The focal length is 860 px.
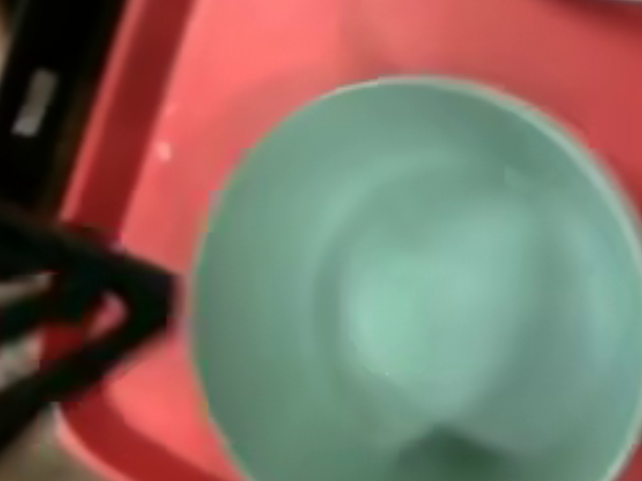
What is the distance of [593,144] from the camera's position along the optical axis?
23.4 centimetres

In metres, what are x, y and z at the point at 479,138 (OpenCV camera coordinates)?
(0.042, -0.027, 0.227)

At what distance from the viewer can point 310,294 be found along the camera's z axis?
0.252m

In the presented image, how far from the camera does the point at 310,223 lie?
0.798 feet

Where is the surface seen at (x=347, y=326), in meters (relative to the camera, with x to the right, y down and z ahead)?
(0.008, 0.026, 0.258)

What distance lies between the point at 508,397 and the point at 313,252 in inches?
2.70

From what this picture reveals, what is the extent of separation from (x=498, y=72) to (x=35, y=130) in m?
0.155

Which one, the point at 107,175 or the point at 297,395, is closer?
the point at 297,395

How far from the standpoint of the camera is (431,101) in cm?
21.8

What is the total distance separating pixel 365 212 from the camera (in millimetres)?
249

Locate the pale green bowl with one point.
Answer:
[431, 310]

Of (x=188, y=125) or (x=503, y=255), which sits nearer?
(x=503, y=255)

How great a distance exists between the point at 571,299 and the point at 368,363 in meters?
0.063

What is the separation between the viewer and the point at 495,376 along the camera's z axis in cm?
24.2

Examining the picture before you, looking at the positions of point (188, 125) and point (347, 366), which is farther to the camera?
point (188, 125)

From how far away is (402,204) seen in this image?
0.248m

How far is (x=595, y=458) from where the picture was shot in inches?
8.09

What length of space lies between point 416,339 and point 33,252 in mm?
125
